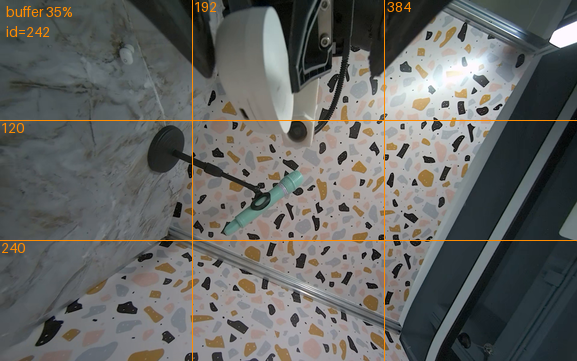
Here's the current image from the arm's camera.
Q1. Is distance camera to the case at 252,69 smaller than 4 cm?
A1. no

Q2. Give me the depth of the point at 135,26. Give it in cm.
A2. 31.8 cm or so.

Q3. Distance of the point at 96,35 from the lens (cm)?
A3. The point at 96,35 sits about 26.9 cm away.

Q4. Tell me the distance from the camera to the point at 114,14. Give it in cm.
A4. The depth is 28.1 cm.

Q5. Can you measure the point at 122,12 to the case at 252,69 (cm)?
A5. My estimate is 36.1 cm.

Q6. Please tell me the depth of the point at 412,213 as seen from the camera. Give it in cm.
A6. Close to 77.9 cm.

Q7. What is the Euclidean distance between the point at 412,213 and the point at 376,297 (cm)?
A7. About 35.0 cm apart.

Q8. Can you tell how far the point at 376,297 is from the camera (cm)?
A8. About 81.9 cm from the camera.

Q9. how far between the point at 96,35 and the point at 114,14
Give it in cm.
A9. I'd say 4.0 cm.

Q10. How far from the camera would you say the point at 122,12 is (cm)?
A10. The point at 122,12 sits about 29.1 cm away.

